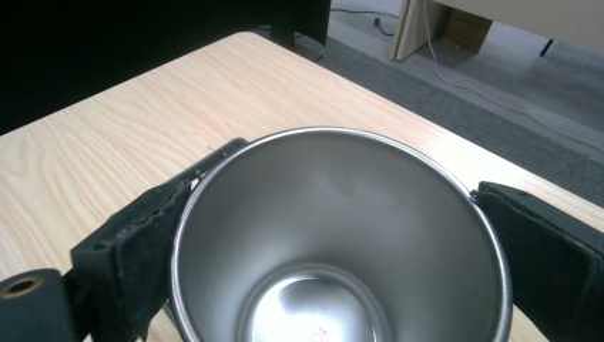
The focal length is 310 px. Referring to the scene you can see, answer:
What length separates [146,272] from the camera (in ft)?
0.208

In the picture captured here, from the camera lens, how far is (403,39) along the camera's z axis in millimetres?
1547

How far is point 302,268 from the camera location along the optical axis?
0.113 m

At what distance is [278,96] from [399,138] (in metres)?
0.161

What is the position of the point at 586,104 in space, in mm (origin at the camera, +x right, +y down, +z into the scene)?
(1354, -314, 1463)

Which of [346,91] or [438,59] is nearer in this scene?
[346,91]

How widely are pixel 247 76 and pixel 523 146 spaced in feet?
4.301

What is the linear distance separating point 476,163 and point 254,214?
0.313 metres

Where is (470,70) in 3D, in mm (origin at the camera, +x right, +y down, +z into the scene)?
(896, -531, 1629)

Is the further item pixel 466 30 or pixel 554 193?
pixel 466 30

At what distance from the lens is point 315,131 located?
0.093 metres

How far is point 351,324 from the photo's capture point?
10.0cm

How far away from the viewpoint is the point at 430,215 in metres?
0.090

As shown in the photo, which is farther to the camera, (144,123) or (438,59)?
(438,59)

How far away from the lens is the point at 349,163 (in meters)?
0.096

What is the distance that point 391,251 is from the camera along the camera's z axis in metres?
0.098

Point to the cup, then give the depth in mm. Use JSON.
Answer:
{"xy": [342, 207], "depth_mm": 103}
